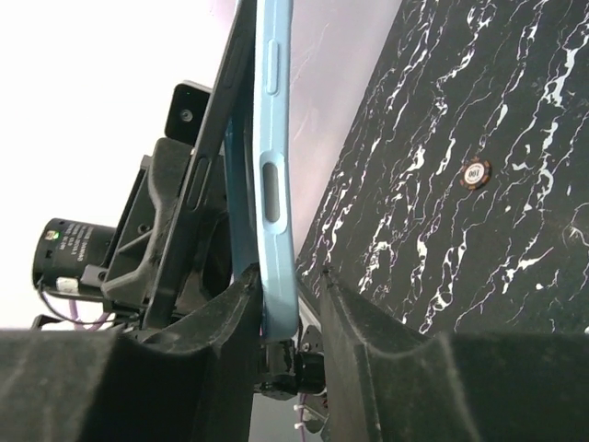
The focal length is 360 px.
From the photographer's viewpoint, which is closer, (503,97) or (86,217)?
(503,97)

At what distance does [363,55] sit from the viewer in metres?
0.754

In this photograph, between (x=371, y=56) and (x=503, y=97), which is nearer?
(x=503, y=97)

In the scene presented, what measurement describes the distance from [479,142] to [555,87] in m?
0.092

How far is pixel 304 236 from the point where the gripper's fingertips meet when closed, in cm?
64.3

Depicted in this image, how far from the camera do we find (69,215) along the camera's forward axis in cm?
65.5

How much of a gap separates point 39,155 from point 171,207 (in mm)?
603

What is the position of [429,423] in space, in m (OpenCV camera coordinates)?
(0.014, 0.021, 0.038)

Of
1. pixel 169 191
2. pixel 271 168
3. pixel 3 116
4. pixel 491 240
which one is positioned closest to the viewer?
pixel 271 168

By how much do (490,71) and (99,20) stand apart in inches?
23.75

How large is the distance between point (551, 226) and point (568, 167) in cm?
5.9

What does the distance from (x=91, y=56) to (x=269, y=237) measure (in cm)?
64.6

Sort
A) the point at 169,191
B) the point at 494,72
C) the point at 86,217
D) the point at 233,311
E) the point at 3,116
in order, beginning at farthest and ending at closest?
the point at 86,217 > the point at 3,116 > the point at 494,72 > the point at 169,191 > the point at 233,311

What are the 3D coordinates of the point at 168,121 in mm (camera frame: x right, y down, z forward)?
(-86, -70, 244)

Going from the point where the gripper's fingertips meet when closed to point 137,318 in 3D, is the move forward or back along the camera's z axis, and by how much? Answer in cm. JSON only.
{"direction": "forward", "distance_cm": 16.4}

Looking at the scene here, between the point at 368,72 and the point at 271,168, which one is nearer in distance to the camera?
the point at 271,168

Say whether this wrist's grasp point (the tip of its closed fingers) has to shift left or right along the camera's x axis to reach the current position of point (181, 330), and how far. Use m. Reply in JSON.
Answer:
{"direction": "left", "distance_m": 0.024}

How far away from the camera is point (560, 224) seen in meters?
0.336

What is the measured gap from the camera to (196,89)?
241mm

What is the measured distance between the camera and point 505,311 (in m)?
0.360

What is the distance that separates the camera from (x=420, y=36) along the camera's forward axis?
2.012 ft

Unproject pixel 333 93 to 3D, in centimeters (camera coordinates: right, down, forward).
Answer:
(8.1, -27.6, 75.8)

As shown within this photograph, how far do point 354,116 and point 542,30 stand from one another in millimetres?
370

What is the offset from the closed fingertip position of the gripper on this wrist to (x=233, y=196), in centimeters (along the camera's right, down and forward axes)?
(-2.6, -3.2, 1.3)

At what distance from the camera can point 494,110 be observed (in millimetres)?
436

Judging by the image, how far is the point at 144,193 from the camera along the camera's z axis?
0.208 metres

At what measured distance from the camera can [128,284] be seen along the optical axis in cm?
16.8
